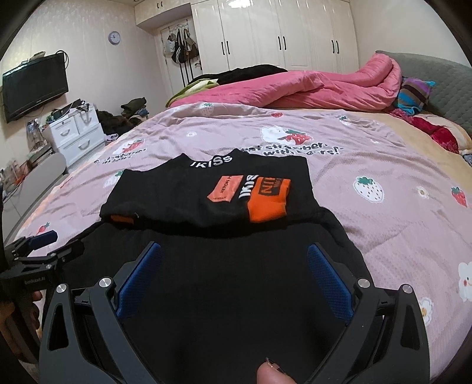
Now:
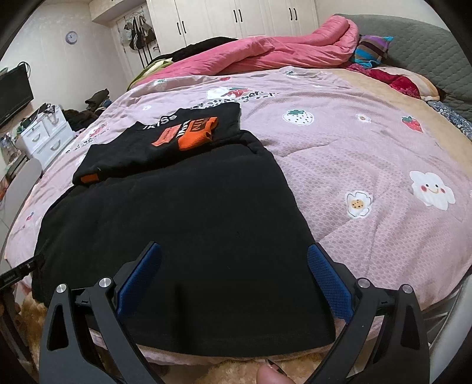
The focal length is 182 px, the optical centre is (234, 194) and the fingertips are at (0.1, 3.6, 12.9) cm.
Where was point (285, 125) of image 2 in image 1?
[359, 200]
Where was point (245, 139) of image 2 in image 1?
[327, 222]
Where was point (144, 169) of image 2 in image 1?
[198, 234]
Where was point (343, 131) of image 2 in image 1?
[410, 213]
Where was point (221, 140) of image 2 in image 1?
[298, 216]
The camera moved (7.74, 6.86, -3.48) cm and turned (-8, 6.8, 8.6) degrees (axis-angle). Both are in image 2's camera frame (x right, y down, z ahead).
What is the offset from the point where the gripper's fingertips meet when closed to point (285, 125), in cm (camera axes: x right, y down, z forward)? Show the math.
Same point in image 1: (359, 200)
Lens distortion: too large to triangulate
Estimated depth ≈ 29.3 cm
Right of the camera ≈ 8.9 cm
Down from the camera ≈ -12.0 cm
Offset = (right, down, depth) − fingertips = (8.9, -12.0, 29.3) − (0.1, 3.6, 12.9) = (8.8, -15.6, 16.4) cm
Between the fingers? no
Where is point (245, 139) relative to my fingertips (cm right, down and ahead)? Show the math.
Same point in image 1: (327, 222)
Lens distortion: too large to triangulate
Estimated depth ≈ 25.3 cm
Right of the camera ≈ 1.6 cm
Down from the camera ≈ -7.8 cm
Offset = (right, down, depth) − fingertips = (1.6, -7.8, 25.3) − (0.1, 3.6, 12.9) = (1.5, -11.4, 12.4) cm
Between the fingers? no
